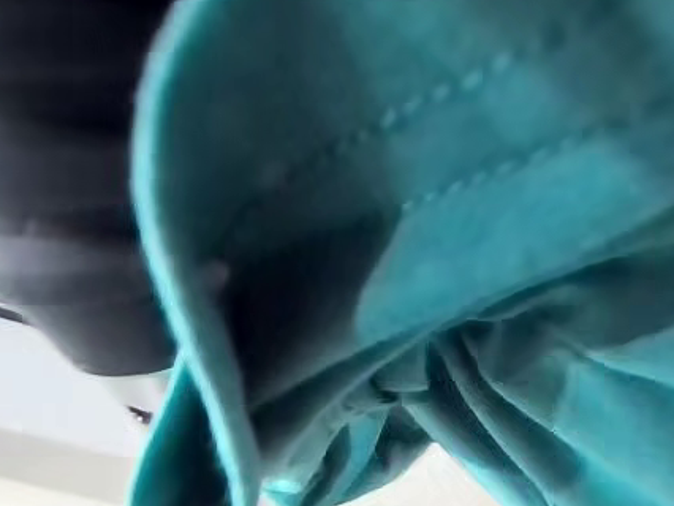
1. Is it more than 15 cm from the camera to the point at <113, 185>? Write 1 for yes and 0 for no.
0
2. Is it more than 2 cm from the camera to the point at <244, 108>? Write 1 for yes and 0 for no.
1
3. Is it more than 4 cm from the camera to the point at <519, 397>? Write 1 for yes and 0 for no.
1
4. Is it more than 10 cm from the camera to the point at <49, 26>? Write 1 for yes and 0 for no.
0
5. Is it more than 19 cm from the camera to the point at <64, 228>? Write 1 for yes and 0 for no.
0
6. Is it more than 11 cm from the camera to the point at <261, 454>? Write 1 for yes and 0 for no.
0
